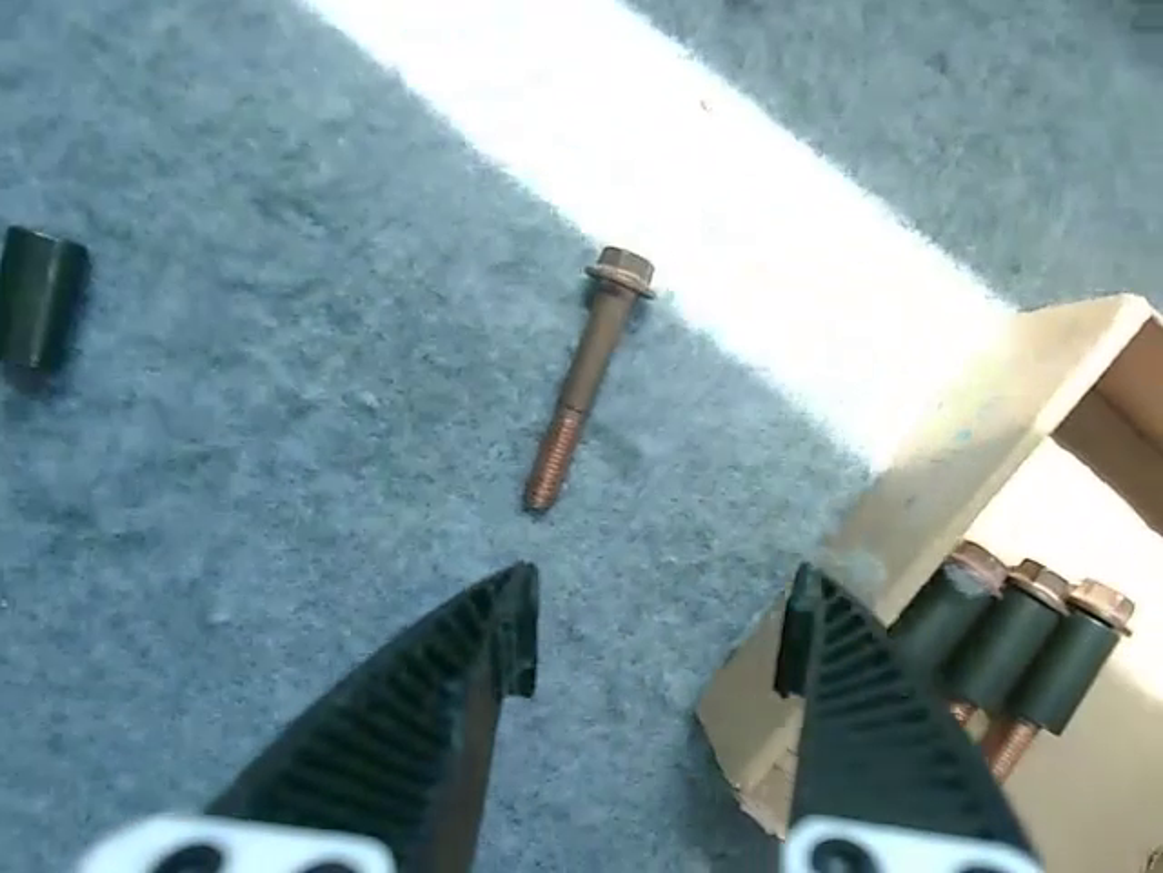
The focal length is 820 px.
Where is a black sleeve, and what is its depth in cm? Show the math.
Pixel: (39, 301)
Edge pixels: (17, 367), (54, 237)
Size in the image = sqrt((54 - 17)^2 + (367 - 237)^2) = 135 px
Real size ≈ 3.4 cm
Depth = focal length * real size / size in the image = 820 * 3.4 / 135 = 20.7 cm
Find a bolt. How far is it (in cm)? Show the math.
Pixel: (586, 379)
Edge pixels: (559, 495), (629, 251)
Size in the image = sqrt((629 - 559)^2 + (495 - 251)^2) = 254 px
Real size ≈ 6.9 cm
Depth = focal length * real size / size in the image = 820 * 6.9 / 254 = 22.3 cm
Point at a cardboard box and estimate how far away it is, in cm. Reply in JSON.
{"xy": [911, 530], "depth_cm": 20.3}
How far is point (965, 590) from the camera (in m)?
0.22
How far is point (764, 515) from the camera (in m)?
0.24
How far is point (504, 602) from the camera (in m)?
0.12
